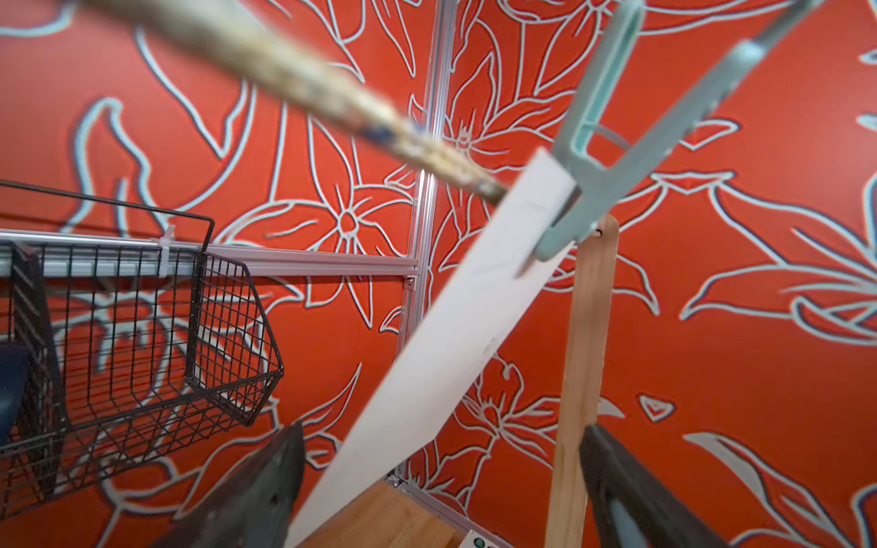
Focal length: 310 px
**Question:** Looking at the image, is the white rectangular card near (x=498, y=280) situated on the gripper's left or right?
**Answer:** Right for the white rectangular card near (x=498, y=280).

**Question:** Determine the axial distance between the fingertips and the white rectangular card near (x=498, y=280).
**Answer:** 1.2 cm.

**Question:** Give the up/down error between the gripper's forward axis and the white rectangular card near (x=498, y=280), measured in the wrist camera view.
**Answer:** You need 4.6 cm up.

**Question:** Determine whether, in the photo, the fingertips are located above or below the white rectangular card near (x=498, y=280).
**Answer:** In the photo, the fingertips are below the white rectangular card near (x=498, y=280).

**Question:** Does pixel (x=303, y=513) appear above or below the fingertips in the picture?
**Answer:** In the picture, pixel (x=303, y=513) is below the fingertips.

